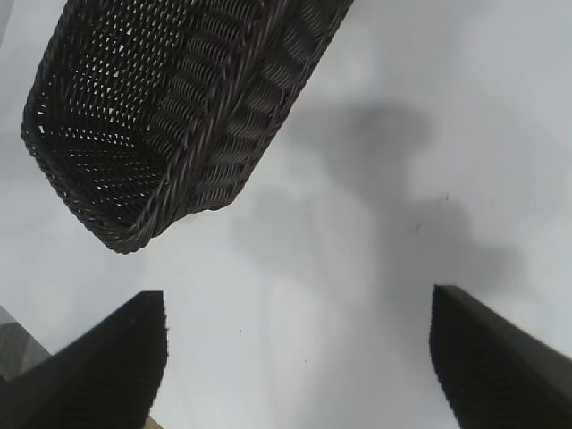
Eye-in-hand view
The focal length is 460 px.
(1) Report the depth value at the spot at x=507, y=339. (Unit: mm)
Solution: 90mm
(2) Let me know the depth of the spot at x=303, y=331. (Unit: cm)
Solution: 31.6cm
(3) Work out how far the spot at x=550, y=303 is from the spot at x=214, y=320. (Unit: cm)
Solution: 23.7cm
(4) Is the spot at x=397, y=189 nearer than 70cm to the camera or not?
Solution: yes
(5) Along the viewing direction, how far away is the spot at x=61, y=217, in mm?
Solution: 494mm
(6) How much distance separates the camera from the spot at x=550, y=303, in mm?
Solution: 234mm
